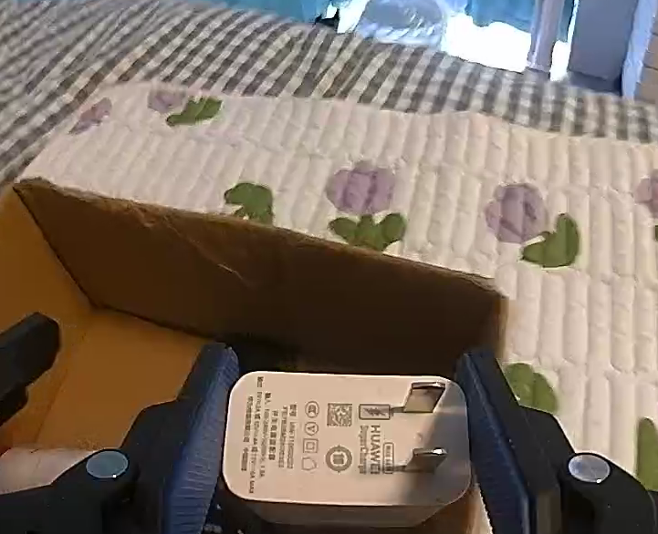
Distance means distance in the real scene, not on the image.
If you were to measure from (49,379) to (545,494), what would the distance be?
0.27m

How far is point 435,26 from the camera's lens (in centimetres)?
140.0

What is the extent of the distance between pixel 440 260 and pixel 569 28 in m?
1.88

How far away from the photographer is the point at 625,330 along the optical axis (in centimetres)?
28.0

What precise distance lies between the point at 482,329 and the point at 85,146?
1.060 feet

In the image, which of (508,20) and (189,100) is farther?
(508,20)

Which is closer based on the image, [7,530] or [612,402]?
[7,530]

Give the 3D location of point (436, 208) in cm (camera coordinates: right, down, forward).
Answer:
(6.7, -3.6, 34.3)

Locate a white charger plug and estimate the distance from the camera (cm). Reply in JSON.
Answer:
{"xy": [349, 447], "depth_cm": 11.4}

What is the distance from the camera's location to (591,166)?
0.35 metres

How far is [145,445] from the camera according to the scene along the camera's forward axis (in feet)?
0.28

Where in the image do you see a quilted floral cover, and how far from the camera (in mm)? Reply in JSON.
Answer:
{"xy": [622, 238], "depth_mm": 316}

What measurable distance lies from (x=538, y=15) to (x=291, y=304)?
77.86 inches

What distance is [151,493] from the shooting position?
0.07 m

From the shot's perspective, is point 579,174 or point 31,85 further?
point 31,85

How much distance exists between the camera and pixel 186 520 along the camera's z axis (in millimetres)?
80

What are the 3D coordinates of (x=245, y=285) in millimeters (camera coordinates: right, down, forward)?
(-36, 8, 239)

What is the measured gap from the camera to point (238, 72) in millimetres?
450

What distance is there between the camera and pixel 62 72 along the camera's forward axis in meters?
0.45
